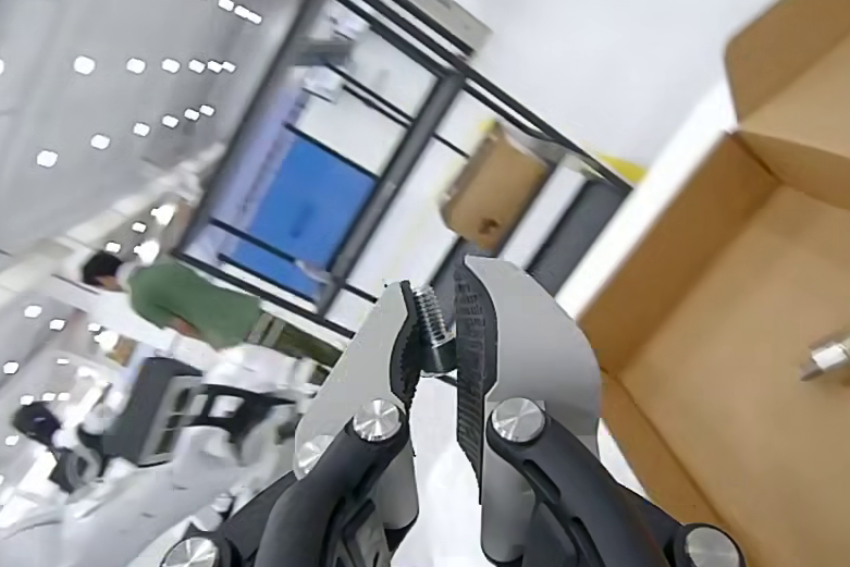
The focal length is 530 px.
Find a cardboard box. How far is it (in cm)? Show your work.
Position in the image: (500, 182)
Edge pixels: (462, 236), (522, 148)
Size in pixels = √((522 - 462)² + (236 - 148)²) = 107 px
True size ≈ 26.2 cm
Depth = focal length × true size / size in pixels = 530 × 26.2 / 107 = 129.8 cm
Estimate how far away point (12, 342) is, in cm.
401.6
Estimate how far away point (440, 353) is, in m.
0.120
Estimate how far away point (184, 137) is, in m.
5.045
